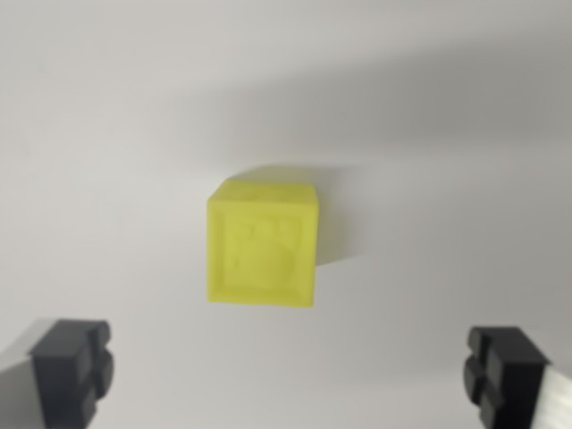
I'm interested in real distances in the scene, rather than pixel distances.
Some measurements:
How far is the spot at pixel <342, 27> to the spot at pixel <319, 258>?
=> Approximately 0.132 m.
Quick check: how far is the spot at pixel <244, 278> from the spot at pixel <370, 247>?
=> Approximately 0.086 m.
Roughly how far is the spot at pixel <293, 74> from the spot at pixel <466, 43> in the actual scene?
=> Approximately 0.094 m.
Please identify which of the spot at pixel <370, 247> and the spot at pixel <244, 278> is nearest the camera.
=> The spot at pixel <244, 278>.
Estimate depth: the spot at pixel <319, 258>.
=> Approximately 0.278 m.
